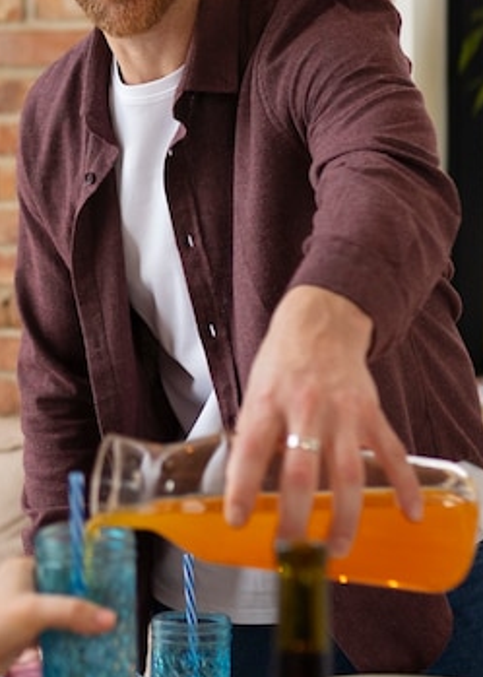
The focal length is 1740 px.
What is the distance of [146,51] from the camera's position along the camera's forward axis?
80.8 inches

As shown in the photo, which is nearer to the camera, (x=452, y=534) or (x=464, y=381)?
(x=452, y=534)

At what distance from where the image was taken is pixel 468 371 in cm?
202

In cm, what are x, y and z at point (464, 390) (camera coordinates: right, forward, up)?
(25, 199, -6)

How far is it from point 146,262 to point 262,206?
20 cm

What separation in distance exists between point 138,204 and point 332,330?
0.88 m

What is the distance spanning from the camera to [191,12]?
204cm

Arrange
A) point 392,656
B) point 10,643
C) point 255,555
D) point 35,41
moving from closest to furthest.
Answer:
point 10,643
point 255,555
point 392,656
point 35,41

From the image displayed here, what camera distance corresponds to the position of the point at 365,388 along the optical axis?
115 cm

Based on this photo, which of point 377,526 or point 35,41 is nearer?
point 377,526

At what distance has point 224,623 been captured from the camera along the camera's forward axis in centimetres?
149

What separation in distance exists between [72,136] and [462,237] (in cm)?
176

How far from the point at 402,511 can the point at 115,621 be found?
21 centimetres

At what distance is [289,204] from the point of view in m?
1.90

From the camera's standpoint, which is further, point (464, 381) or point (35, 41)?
point (35, 41)

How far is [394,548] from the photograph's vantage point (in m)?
1.28

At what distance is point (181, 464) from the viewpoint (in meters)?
1.17

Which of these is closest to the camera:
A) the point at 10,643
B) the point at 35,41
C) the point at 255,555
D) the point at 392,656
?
the point at 10,643

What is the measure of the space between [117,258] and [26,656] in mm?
692

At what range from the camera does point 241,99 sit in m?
1.94

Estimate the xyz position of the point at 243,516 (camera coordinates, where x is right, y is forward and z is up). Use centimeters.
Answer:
(0, 110, -11)

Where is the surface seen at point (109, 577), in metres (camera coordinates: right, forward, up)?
(-0.08, 1.10, -0.15)

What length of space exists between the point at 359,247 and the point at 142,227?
0.78 meters
